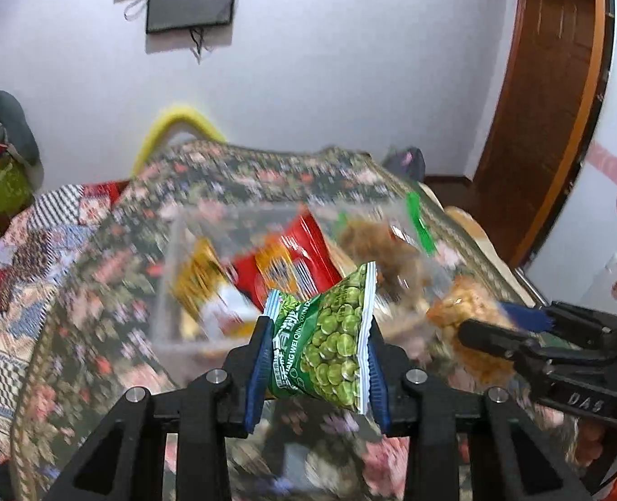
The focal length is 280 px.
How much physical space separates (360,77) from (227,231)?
1.404m

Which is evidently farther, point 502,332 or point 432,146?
point 432,146

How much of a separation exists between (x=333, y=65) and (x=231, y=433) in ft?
5.016

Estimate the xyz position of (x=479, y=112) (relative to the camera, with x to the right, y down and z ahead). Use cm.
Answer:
(129.7, -106.4, 164.1)

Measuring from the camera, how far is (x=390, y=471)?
0.518 ft

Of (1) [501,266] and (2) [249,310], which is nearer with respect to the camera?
(2) [249,310]

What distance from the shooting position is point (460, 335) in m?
0.146

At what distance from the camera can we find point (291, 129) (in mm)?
1387

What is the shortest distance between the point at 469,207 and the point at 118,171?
2.282 metres

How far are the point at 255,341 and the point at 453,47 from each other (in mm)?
1992

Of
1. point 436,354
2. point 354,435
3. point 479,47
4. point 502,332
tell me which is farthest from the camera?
point 479,47

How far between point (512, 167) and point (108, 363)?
7.388 ft

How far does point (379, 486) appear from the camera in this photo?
14.8cm

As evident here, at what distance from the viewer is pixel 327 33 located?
107.1cm

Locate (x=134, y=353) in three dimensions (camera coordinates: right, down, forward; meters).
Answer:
(-0.163, 0.095, 0.210)

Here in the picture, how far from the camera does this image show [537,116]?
1.227 m

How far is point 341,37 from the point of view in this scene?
3.617 ft

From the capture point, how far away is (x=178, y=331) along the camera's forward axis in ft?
0.626

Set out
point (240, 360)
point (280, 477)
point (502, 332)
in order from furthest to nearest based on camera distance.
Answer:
point (280, 477) → point (502, 332) → point (240, 360)

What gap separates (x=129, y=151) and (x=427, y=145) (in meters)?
1.852

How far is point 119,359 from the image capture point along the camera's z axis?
0.201m

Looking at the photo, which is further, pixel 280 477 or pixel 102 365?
pixel 102 365

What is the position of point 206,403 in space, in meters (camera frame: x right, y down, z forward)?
(-0.027, 0.040, 0.062)
